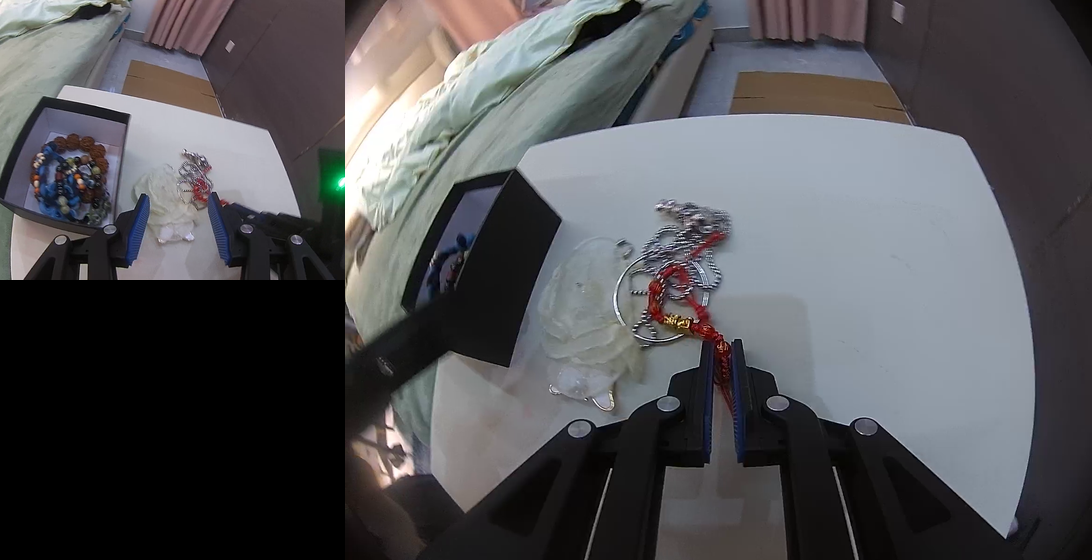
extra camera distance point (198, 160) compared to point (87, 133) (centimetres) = 5.8
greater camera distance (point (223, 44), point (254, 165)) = point (223, 44)
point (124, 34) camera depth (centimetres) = 142.8
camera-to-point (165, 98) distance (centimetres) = 106.5
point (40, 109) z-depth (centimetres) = 14.3
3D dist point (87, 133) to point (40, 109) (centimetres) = 6.4
